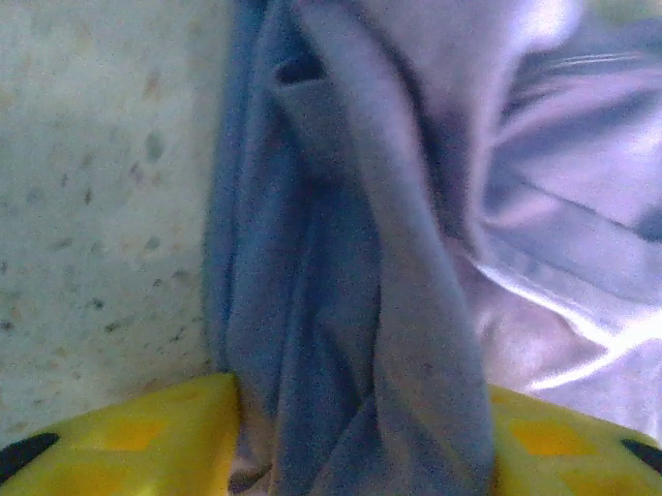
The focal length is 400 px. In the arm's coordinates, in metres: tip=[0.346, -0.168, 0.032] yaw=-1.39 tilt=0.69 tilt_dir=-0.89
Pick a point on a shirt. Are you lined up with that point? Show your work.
Shirt: pixel (341, 258)
Going straight down, the gripper lands at: (336, 395)
Error right in the image ≈ 0.004 m
Error up in the image ≈ 0.031 m
Image right, in the arm's axes = (cos(yaw), sin(yaw)) = (cos(-1.39), sin(-1.39)) = (0.180, -0.984)
Image up, in the arm's axes = (-sin(yaw), cos(yaw)) = (0.984, 0.180)
Move = error right * image right + error up * image up = 0.004 * (0.180, -0.984) + 0.031 * (0.984, 0.180) = (0.031, 0.002) m
Target = tip + move = (0.346, -0.168) + (0.031, 0.002) = (0.377, -0.166) m
Length of the move = sqrt(0.031^2 + 0.002^2) = 0.031 m
Lined up (within 0.02 m)? 0.031 >= 0.02, so no
